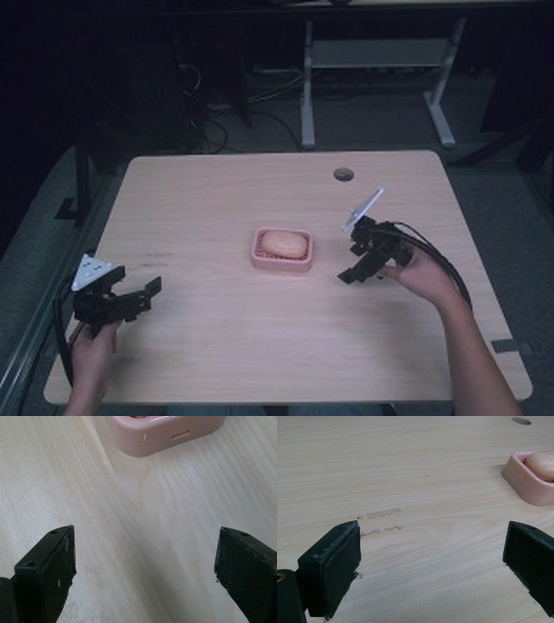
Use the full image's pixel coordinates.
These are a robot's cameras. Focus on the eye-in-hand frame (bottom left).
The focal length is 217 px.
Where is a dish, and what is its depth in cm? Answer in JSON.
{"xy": [153, 442], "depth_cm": 14.7}
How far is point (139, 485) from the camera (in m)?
0.159
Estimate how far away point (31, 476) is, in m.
0.167
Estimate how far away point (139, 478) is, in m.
0.160
